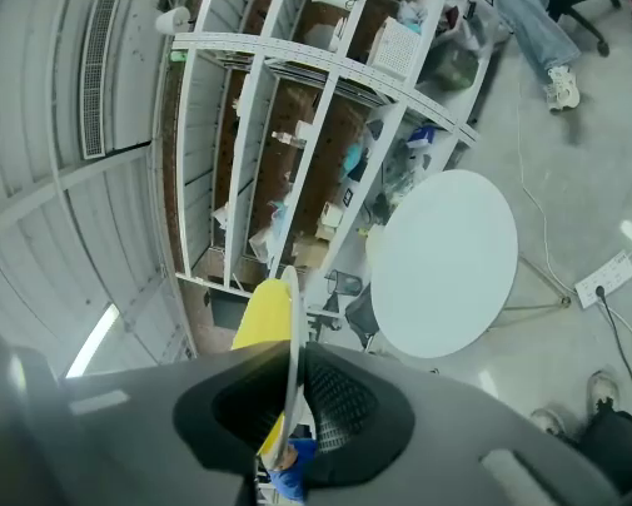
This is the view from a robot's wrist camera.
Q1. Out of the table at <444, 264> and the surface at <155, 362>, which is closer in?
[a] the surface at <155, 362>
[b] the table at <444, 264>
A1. [b]

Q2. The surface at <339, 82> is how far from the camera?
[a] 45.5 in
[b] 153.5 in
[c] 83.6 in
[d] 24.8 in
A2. [a]

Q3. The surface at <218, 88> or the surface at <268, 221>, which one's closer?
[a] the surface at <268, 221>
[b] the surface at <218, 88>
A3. [b]

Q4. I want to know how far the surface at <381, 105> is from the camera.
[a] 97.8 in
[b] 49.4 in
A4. [b]

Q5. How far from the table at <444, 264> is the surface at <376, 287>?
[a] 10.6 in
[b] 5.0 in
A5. [a]

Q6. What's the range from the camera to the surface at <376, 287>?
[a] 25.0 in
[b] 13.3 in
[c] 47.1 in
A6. [a]

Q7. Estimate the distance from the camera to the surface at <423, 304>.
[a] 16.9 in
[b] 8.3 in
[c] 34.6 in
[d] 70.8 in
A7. [a]

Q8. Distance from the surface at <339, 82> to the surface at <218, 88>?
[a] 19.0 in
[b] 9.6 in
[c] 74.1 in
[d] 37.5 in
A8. [d]

